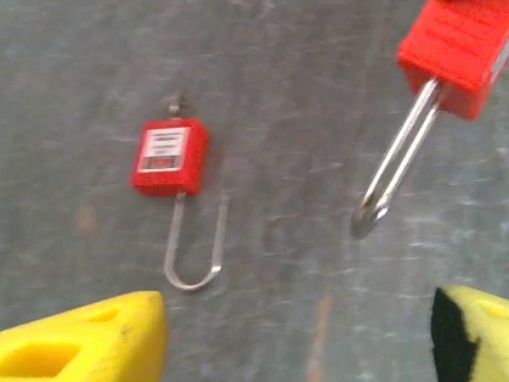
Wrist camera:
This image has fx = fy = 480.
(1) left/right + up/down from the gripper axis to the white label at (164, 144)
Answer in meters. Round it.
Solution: Move 0.08 meters to the left and 0.06 meters down.
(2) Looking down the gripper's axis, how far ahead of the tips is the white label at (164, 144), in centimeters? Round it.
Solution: About 20 centimeters, forward only.
